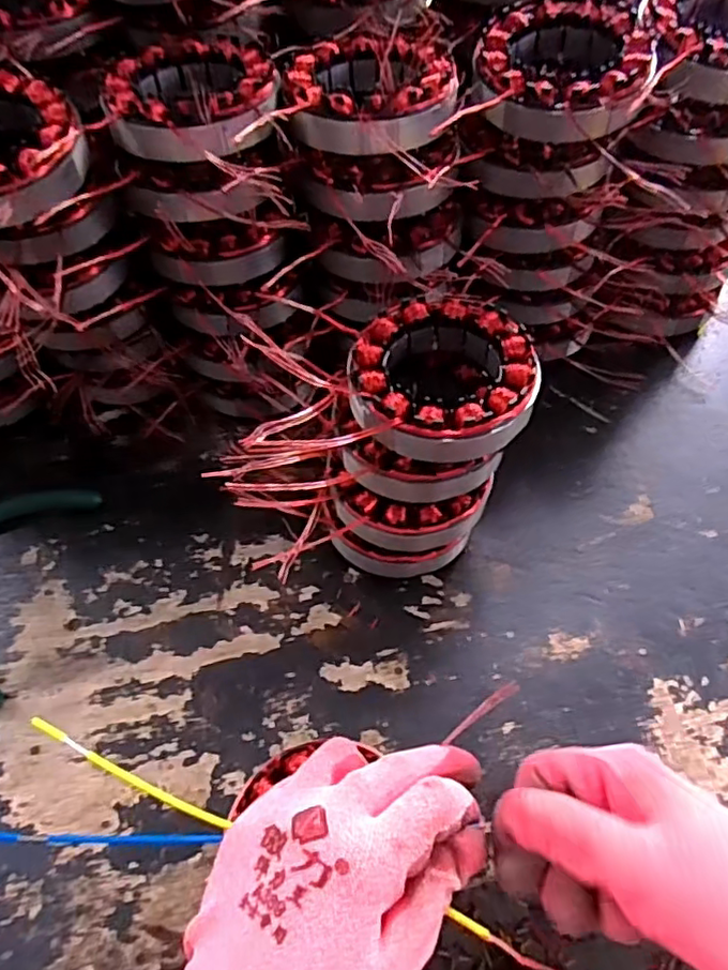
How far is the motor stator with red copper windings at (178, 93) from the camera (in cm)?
32.1
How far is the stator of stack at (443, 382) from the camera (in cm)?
30.5
